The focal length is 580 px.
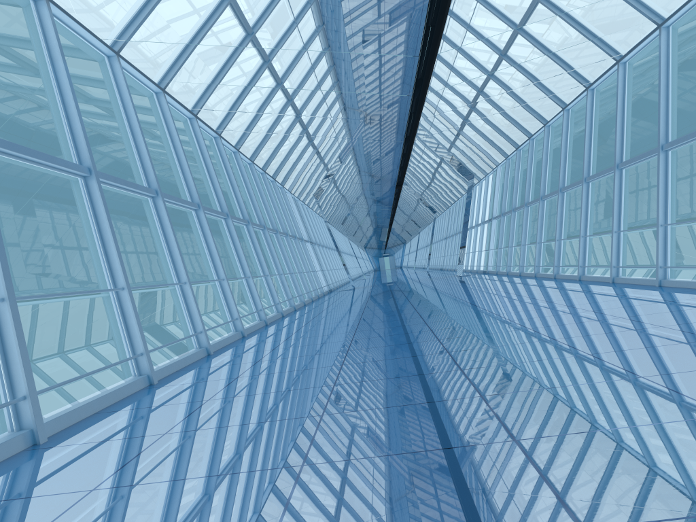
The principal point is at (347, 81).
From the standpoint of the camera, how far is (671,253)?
2905cm

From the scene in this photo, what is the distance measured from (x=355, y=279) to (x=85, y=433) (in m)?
41.5

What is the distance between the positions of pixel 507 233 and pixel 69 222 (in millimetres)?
26115

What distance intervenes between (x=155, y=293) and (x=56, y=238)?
11.6 m

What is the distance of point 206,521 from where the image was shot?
2.21m

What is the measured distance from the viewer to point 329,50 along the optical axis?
812 centimetres

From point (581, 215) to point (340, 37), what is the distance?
906cm

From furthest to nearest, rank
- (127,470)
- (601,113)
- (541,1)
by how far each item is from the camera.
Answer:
(601,113)
(541,1)
(127,470)

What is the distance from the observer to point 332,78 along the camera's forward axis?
9.35 m

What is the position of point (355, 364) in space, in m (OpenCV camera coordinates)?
(0.07, 2.65, 5.40)

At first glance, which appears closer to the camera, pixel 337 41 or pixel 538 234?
pixel 337 41

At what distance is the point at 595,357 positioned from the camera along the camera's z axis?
436 centimetres

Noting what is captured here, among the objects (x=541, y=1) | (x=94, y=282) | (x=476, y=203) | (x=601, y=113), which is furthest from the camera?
(x=601, y=113)

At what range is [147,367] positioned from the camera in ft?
18.8

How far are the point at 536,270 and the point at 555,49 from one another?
381 inches

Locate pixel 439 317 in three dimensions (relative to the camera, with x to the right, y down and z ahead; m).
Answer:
(1.40, 3.61, 8.81)

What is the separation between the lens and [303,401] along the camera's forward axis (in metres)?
4.11

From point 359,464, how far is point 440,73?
6.78 m

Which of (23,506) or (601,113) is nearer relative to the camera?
(23,506)

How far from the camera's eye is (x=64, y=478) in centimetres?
298

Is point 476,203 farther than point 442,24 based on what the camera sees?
Yes

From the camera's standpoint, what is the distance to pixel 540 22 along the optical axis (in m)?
8.22

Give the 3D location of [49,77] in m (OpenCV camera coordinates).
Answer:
(-21.28, -0.27, 40.99)
